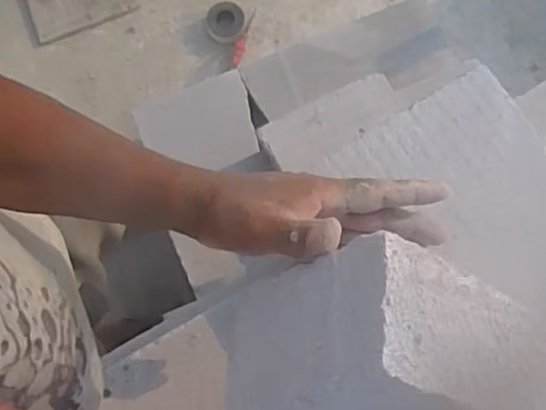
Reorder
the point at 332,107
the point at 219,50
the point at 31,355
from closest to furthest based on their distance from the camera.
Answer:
the point at 31,355 < the point at 332,107 < the point at 219,50

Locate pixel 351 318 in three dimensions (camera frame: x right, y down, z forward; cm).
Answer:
(3.6, 5.2, 29.9)

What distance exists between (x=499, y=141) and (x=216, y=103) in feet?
2.53

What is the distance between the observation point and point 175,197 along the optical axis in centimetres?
39.2

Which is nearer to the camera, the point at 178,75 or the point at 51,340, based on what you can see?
the point at 51,340

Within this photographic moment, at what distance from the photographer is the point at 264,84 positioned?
49.88 inches

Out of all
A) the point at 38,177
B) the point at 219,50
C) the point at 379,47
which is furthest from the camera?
the point at 219,50

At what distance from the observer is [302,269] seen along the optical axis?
1.147 ft

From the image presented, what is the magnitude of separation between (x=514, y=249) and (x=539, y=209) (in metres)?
0.04

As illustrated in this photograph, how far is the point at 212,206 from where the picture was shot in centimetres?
38.2

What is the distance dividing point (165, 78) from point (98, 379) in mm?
1030

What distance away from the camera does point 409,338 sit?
28.5 centimetres

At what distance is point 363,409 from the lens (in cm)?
30.1

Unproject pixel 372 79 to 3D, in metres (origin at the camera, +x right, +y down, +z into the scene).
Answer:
(0.158, -0.200, 1.008)

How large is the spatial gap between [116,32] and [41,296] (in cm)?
115.6

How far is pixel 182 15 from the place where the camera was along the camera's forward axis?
142.8 centimetres

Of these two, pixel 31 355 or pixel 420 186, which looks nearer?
pixel 31 355

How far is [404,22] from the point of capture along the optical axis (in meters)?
1.25

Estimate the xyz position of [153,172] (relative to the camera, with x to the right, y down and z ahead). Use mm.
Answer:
(-74, -20, 396)

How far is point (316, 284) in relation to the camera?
33.3 cm

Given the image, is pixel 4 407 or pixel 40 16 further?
pixel 40 16

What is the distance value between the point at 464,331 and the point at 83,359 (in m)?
0.26

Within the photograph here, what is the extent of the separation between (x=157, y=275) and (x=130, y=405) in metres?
0.79
